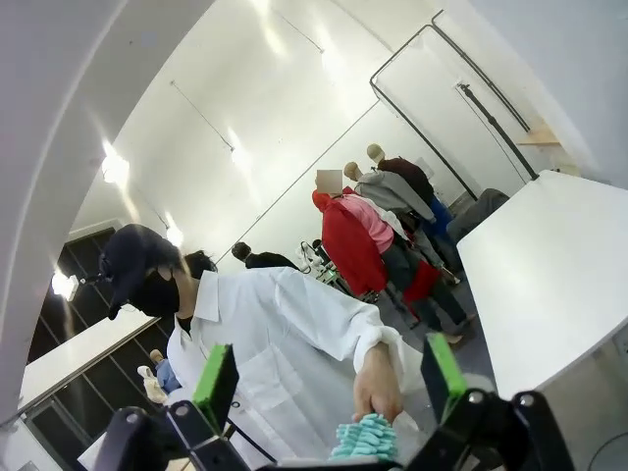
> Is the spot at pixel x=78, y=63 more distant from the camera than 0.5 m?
yes
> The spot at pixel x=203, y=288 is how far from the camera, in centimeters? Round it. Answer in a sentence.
The distance from the camera to the spot at pixel x=203, y=288 is 83 cm.
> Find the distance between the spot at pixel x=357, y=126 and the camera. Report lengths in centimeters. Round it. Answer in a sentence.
Measured from the camera, the spot at pixel x=357, y=126 is 478 cm away.
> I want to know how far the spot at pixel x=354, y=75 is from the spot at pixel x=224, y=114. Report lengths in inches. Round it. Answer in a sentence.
The direct distance between the spot at pixel x=354, y=75 and the spot at pixel x=224, y=114 works out to 80 in.
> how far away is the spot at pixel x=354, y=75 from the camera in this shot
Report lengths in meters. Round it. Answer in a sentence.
The spot at pixel x=354, y=75 is at a depth of 4.57 m.
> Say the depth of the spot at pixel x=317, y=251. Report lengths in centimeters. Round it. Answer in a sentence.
From the viewpoint of this photo, the spot at pixel x=317, y=251 is 504 cm away.
